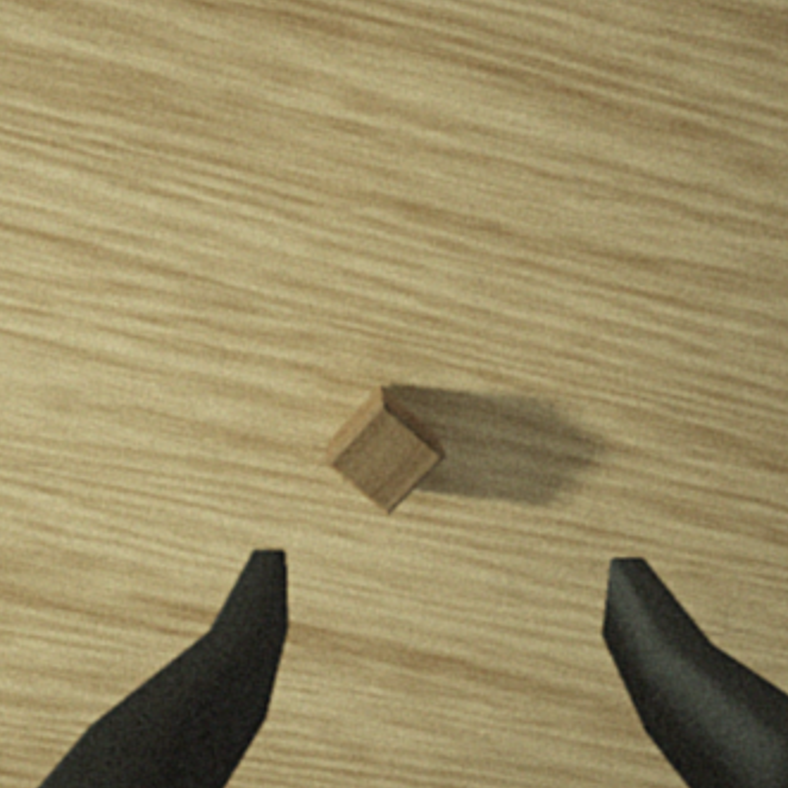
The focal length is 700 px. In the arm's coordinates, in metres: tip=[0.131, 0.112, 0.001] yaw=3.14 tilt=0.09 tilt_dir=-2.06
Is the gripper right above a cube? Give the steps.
Cube: pixel (384, 451)
Where the gripper would land: (415, 460)
Offset right in the image ≈ -0.009 m
Offset up in the image ≈ 0.003 m
Image right, in the arm's axes = (cos(yaw), sin(yaw)) = (cos(3.14), sin(3.14)) = (-1.000, 0.002)
Image up, in the arm's axes = (-sin(yaw), cos(yaw)) = (-0.002, -1.000)
Move = offset right * image right + offset up * image up = -0.009 * (-1.000, 0.002) + 0.003 * (-0.002, -1.000) = (0.009, -0.003) m
Target = tip + move = (0.131, 0.112) + (0.009, -0.003) = (0.140, 0.109) m
Distance to move = sqrt(0.009^2 + (-0.003)^2) = 0.009 m
Lined up (within 0.02 m)? 0.009 < 0.02, so yes
